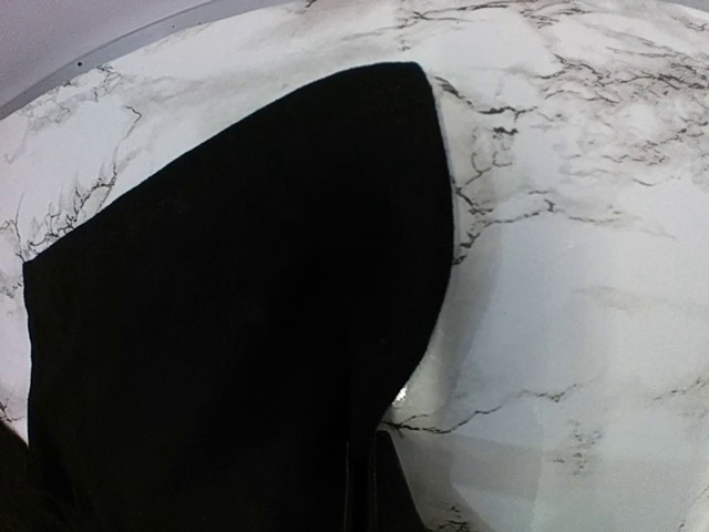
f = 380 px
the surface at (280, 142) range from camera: 111 mm
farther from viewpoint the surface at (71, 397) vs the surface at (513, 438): the surface at (71, 397)
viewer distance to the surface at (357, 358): 100 mm
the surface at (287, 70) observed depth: 118 mm
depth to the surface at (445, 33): 104 mm
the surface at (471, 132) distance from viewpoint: 99 mm
